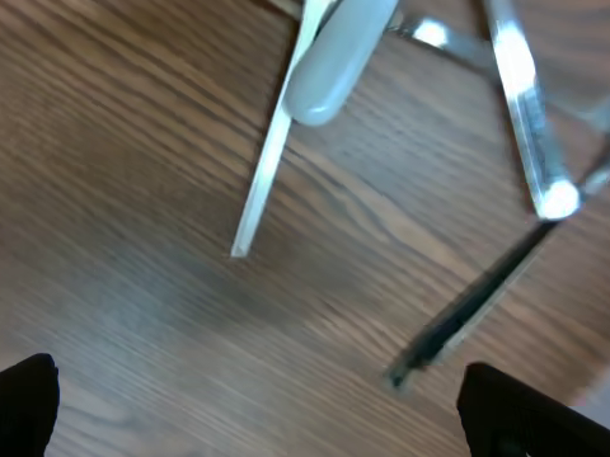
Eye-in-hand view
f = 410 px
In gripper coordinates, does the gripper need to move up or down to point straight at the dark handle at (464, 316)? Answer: down
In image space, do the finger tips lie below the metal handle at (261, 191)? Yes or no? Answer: Yes
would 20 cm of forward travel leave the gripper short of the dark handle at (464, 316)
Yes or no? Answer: No
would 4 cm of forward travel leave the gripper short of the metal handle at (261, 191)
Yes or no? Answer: Yes
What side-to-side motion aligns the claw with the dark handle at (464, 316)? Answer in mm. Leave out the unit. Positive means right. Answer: 98
